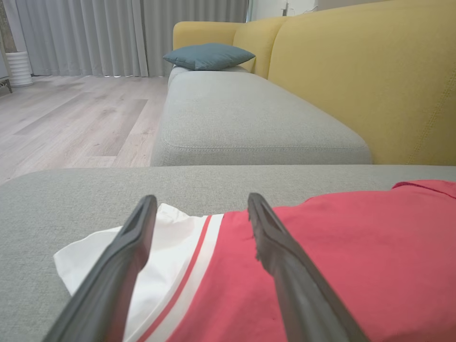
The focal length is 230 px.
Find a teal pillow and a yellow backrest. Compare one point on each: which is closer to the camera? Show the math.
Teal pillow: at (212, 56), depth ≈ 148.1 cm
Yellow backrest: at (394, 63), depth ≈ 55.7 cm
Compare the depths: 55.7 < 148.1
Closer: yellow backrest
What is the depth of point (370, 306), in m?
0.125
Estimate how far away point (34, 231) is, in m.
0.246
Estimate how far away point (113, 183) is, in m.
0.332
